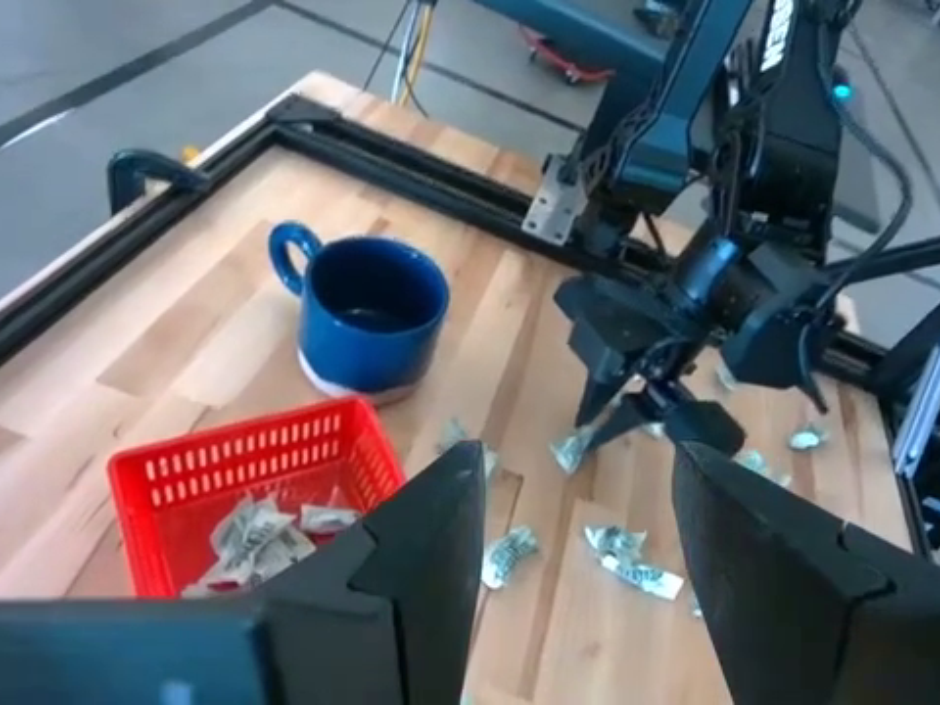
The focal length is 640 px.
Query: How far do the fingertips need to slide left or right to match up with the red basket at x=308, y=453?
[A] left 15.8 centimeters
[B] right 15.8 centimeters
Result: [A]
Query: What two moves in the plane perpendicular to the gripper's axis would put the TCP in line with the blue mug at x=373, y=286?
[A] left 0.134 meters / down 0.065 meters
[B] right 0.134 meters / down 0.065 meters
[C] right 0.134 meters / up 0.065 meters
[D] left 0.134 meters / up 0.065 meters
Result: [A]
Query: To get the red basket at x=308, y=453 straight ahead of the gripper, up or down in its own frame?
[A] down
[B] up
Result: [A]
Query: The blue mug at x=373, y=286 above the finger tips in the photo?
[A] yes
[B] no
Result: [A]
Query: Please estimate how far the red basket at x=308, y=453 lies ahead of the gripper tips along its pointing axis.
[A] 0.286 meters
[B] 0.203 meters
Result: [A]
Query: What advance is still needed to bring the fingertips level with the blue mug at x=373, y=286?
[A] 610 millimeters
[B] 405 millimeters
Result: [B]
